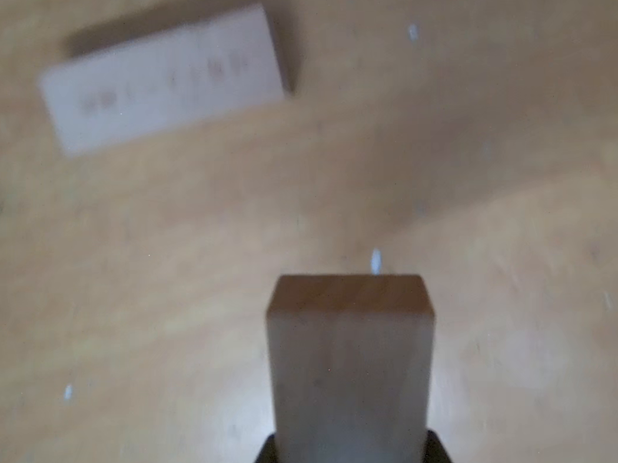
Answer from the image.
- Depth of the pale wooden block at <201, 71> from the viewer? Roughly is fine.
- 12cm
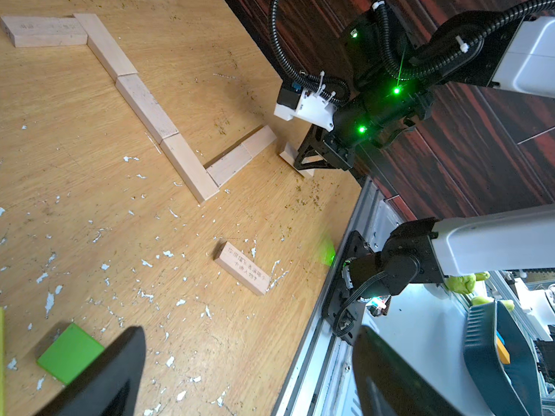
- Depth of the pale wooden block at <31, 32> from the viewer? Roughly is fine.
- 27cm
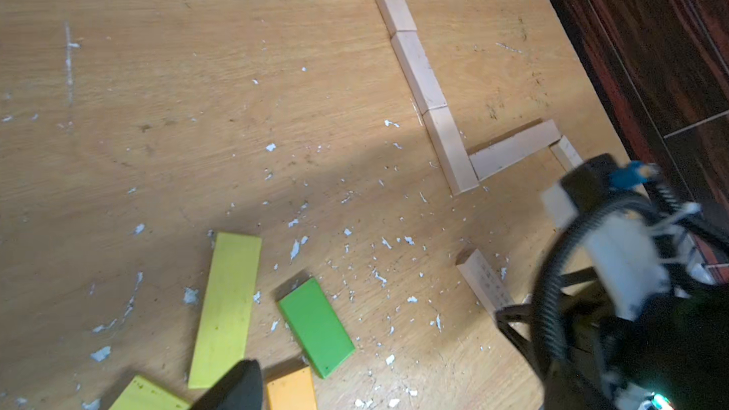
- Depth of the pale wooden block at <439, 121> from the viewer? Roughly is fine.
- 36cm
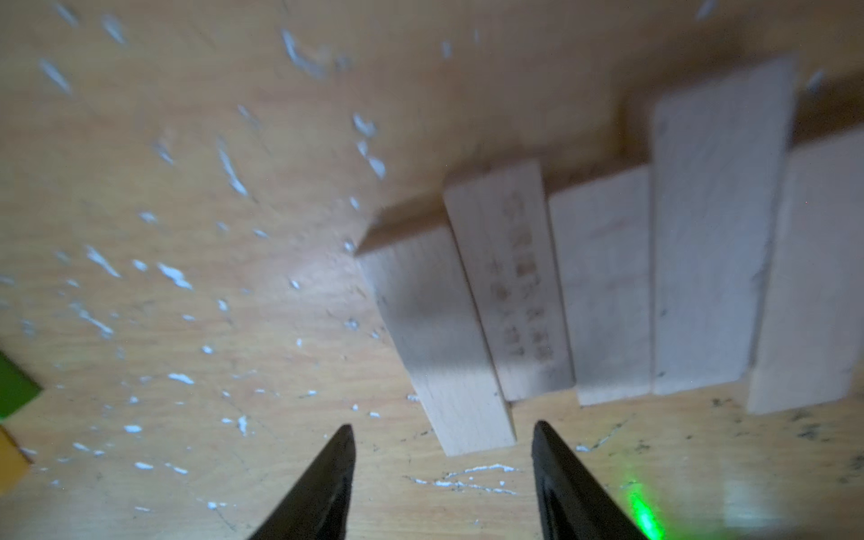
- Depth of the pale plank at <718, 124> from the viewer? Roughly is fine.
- 7cm
